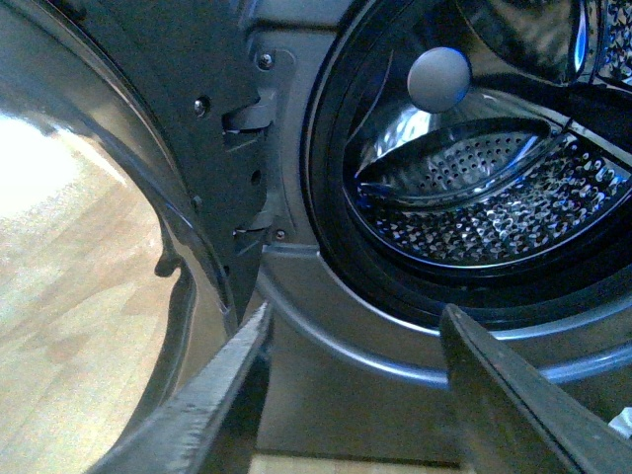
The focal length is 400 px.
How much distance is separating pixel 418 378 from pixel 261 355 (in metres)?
0.398

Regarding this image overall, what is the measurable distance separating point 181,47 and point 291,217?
0.568 ft

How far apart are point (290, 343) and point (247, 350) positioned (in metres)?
0.357

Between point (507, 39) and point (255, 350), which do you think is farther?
point (507, 39)

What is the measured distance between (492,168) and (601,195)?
25.8 cm

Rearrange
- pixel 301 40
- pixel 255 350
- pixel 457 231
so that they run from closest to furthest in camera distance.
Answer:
pixel 255 350 → pixel 301 40 → pixel 457 231

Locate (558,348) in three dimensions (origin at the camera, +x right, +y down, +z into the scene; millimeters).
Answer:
(264, 115, 425)

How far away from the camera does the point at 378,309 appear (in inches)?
16.11

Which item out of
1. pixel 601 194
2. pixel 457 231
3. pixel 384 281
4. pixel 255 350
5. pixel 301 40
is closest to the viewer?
pixel 255 350

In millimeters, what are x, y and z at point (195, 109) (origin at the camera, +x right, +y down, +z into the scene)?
(-68, -75, 221)

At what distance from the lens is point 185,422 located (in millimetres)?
62

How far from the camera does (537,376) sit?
0.237ft

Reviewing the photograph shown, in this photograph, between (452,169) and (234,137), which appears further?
(452,169)

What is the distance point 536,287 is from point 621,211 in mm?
144

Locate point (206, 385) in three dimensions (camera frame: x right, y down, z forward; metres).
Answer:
(-0.019, 0.025, 0.069)

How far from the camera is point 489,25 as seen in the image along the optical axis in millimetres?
661

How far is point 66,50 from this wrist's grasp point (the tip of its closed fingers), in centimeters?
14.7

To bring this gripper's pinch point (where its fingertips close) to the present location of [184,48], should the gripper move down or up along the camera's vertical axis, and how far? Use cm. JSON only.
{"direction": "up", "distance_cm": 12.0}

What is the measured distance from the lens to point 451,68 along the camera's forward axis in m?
0.700

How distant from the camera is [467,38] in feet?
2.209

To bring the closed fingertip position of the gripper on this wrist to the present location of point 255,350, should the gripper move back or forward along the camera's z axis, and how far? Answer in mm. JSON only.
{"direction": "back", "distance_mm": 21}

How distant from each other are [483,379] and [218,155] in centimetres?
21.1

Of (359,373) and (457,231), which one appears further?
(457,231)

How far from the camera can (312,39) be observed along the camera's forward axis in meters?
0.267

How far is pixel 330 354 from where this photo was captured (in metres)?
0.423

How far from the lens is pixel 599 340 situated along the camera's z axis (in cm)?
42.3

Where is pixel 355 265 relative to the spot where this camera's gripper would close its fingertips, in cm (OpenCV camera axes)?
(2.8, 0.3, 28.3)
